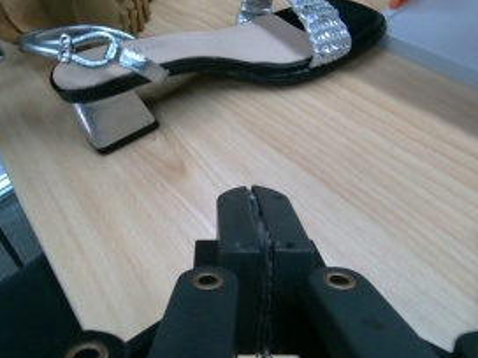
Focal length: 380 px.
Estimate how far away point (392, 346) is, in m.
0.054
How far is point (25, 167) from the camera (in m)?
0.279
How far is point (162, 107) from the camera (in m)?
0.293
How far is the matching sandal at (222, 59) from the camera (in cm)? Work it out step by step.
Actual size ≈ 23.4 cm
Endpoints: (60, 93), (384, 27)
Size in pixels = √((384 - 60)² + (93 - 27)²) = 331 px
Distance = focal length × actual size / size in pixels = 380 × 23.4 / 331 = 26.9 cm
